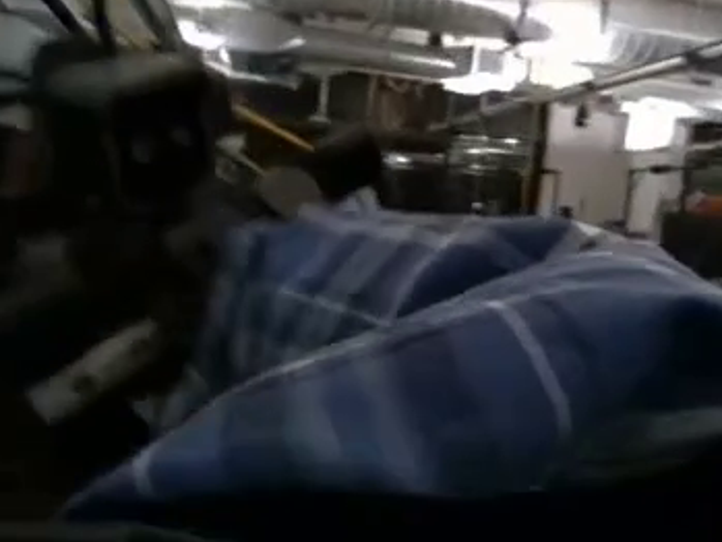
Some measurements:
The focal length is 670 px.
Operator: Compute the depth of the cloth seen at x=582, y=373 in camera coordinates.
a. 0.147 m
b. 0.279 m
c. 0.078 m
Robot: c
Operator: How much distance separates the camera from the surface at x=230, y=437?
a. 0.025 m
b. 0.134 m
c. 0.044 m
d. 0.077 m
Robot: d
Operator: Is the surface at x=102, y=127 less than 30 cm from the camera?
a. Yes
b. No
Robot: a
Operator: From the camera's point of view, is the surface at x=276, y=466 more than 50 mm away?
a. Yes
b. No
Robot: a
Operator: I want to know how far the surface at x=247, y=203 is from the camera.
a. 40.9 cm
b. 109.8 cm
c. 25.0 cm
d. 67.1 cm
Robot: c
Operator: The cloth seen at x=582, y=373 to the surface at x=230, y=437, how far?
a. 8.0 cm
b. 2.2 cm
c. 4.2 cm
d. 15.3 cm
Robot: c
